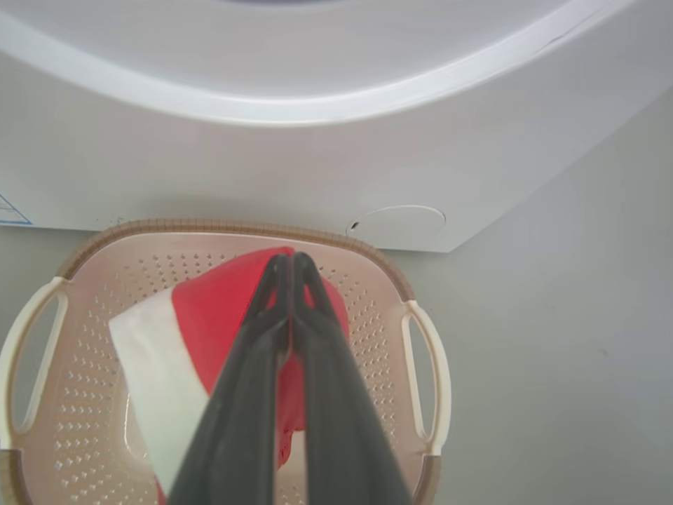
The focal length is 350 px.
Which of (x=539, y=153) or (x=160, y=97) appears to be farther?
(x=539, y=153)

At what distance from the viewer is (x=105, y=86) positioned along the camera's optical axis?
0.215 metres

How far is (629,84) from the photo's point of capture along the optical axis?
0.813ft

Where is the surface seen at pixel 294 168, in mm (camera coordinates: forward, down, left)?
(304, -75, 38)

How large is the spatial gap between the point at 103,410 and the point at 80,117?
274 mm

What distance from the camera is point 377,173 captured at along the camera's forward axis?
0.320 m

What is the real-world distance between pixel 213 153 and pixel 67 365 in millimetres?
216

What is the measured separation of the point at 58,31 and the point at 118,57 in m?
0.036

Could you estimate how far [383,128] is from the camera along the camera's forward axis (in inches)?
10.53

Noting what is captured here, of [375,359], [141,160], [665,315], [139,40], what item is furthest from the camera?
[665,315]

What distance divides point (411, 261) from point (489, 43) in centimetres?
33.0

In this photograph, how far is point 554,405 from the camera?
1.589 ft

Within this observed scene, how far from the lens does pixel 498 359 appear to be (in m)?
0.493

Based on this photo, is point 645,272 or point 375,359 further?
point 645,272

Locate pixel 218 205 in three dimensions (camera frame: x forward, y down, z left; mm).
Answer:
(349, -49, 124)

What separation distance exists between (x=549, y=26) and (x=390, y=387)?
293 millimetres

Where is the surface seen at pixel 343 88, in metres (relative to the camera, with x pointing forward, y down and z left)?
(0.252, -0.122, -0.005)

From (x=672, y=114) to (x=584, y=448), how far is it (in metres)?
0.942

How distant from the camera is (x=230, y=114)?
0.249m

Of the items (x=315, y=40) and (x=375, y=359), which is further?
(x=375, y=359)

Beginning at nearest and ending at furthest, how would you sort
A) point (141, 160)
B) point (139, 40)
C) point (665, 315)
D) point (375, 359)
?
1. point (139, 40)
2. point (141, 160)
3. point (375, 359)
4. point (665, 315)

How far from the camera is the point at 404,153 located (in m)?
0.296

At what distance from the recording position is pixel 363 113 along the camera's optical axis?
25.7cm
